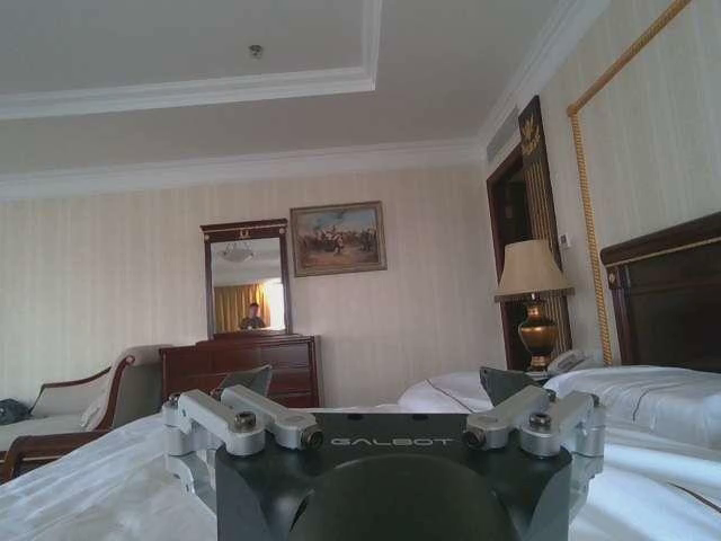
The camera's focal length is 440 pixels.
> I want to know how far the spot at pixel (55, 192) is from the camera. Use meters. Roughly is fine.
3.76
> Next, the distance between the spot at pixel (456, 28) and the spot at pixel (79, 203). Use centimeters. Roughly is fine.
331
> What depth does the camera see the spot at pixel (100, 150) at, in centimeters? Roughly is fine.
339
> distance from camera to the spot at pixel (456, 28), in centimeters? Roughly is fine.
238
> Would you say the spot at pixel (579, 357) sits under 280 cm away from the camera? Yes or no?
Yes.
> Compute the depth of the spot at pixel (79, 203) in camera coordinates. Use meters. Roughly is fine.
3.75
